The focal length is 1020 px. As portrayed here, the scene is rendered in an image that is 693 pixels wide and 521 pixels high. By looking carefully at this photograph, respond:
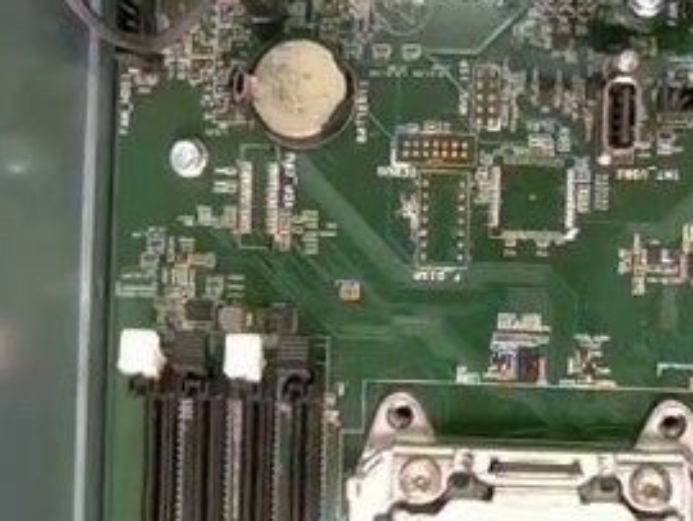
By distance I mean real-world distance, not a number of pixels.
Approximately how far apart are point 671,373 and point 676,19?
0.07 m

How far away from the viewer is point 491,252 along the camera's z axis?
20.8cm

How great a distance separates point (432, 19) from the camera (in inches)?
8.34

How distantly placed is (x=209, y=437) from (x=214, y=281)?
0.03m

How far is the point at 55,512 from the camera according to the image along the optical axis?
204 mm

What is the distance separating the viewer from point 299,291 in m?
0.21

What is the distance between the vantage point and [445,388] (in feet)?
0.69

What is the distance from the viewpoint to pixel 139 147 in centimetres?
22.1

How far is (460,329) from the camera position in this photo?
0.21m

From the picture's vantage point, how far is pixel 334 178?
0.702ft

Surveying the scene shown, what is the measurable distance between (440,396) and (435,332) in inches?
0.52

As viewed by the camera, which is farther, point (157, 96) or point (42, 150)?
point (157, 96)

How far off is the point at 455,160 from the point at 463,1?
33 millimetres

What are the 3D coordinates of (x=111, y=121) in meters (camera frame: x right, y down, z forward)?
(-0.049, -0.029, 0.224)

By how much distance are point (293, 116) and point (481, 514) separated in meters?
0.09

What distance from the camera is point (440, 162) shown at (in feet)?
0.69

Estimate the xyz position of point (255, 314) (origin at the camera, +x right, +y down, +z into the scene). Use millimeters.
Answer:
(-19, 11, 216)

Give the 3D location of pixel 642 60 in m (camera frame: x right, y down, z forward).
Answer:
(0.061, -0.041, 0.204)

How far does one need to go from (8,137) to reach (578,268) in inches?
4.34
